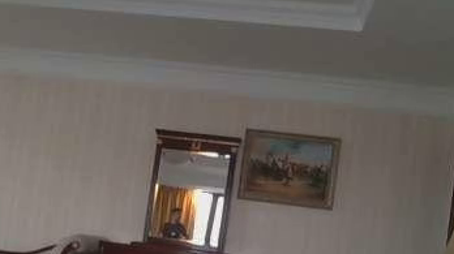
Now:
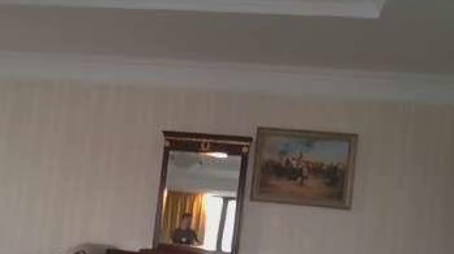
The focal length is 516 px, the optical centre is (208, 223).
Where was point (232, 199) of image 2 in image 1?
[221, 196]
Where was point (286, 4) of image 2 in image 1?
[275, 15]
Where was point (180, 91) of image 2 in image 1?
[173, 92]
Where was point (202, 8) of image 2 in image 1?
[197, 15]
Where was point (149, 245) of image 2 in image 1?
[139, 238]
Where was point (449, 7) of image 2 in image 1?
[426, 24]
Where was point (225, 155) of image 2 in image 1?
[215, 154]
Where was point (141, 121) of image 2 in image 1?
[135, 119]
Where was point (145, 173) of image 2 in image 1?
[137, 169]
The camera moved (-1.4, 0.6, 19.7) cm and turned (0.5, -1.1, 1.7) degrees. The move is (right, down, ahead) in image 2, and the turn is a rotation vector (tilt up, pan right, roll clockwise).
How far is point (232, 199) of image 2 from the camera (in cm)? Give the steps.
Same point in image 1: (221, 196)
Lens distortion: small
Without the rotation = (221, 196) rotated by (-0.5, 1.1, -1.7) degrees = (230, 200)
Disparity in x = 230 - 232 = -2 px, too small to triangulate
Estimated depth ~ 403.7 cm
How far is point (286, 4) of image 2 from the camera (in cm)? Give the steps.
Same point in image 1: (275, 15)
Lens distortion: small
Without the rotation = (275, 15) rotated by (-0.5, 1.1, -1.7) degrees = (279, 18)
Disparity in y = 18 - 4 = 14 px
Pixels from centre = 18 - 223 = -205 px
Depth = (focal length * move down - pixels from centre * move ahead) / disparity = (516 * 0.6 - (-205) * 19.7) / 14 = (309.6 - (-4038.5)) / 14 = 4348.1 / 14 = 310.6 cm
